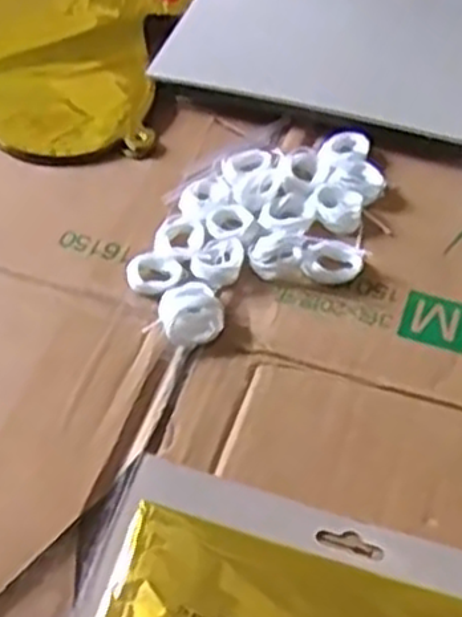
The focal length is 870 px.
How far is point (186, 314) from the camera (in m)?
0.423
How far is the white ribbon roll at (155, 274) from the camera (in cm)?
45.2
